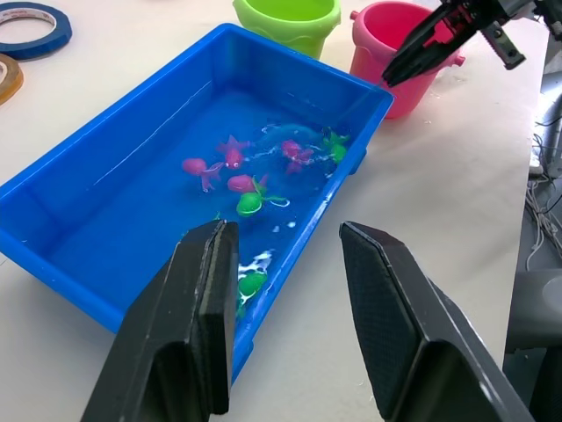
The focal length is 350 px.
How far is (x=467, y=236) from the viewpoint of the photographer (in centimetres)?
35.7

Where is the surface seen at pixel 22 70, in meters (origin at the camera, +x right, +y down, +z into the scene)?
(-0.314, -0.170, 0.427)

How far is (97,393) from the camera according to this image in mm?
52

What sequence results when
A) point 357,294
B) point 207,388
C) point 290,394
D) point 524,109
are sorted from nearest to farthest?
1. point 207,388
2. point 357,294
3. point 290,394
4. point 524,109

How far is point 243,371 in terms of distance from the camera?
0.838ft

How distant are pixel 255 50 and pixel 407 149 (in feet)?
0.68

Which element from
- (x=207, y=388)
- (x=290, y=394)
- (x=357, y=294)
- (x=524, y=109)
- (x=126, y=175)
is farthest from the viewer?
(x=524, y=109)

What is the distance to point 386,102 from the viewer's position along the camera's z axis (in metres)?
0.32

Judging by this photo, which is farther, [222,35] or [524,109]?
[524,109]

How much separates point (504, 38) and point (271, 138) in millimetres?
219

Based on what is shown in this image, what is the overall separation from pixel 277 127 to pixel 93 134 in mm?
184

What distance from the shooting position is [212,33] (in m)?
0.36

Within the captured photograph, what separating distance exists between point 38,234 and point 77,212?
34 millimetres

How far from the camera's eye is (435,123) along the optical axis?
445 millimetres

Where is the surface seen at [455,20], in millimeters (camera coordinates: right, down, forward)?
(154, -162, 295)

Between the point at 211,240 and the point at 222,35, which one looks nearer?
the point at 211,240

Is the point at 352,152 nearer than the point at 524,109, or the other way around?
the point at 352,152

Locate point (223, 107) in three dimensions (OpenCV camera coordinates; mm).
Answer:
(-60, -114, 391)

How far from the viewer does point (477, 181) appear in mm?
401

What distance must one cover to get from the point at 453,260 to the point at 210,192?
0.24 meters

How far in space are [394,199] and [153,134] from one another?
25.0cm

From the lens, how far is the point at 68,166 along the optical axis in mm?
257

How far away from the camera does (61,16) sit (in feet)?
1.58
